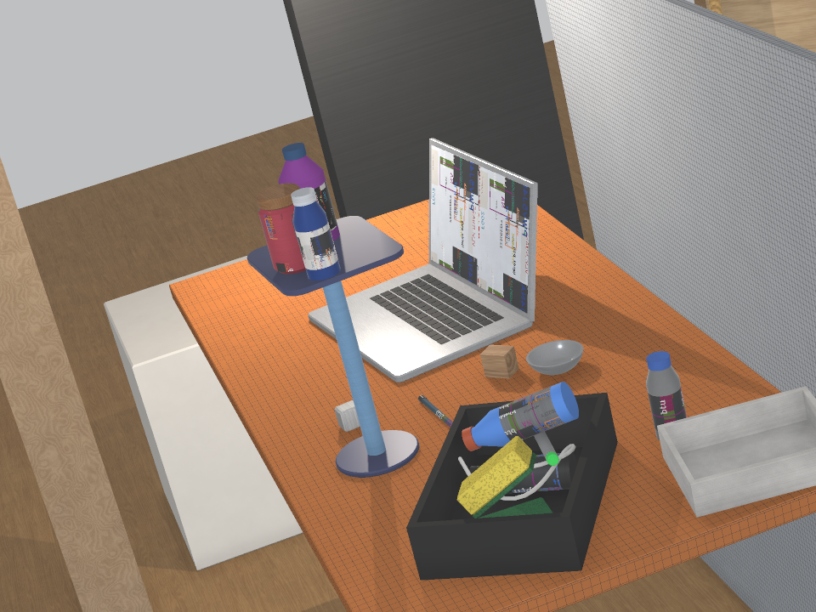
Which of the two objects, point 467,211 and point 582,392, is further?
point 467,211

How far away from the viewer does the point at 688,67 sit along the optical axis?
284.0 cm

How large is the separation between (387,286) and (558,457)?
82.6 centimetres

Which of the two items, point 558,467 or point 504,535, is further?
point 558,467

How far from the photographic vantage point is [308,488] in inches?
99.17

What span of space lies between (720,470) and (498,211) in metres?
0.705

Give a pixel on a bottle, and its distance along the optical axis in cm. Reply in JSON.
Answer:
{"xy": [664, 390], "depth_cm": 237.6}

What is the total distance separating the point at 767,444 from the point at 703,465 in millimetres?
87

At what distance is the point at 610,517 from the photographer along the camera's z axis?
2.272 meters

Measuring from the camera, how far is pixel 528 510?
89.68 inches

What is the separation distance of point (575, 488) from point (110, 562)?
166.7 cm

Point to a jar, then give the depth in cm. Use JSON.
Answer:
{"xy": [280, 228], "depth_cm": 235.8}

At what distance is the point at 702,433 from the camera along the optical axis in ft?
7.747

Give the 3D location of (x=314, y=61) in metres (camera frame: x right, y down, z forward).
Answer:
(-0.176, -0.462, 3.512)

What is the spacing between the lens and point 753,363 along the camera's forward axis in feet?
9.785

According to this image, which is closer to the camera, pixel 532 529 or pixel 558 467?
pixel 532 529

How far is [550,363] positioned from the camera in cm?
268.8

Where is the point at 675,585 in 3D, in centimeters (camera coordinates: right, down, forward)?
(50.8, 53.0, 352.7)

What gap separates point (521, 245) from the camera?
281.2 cm
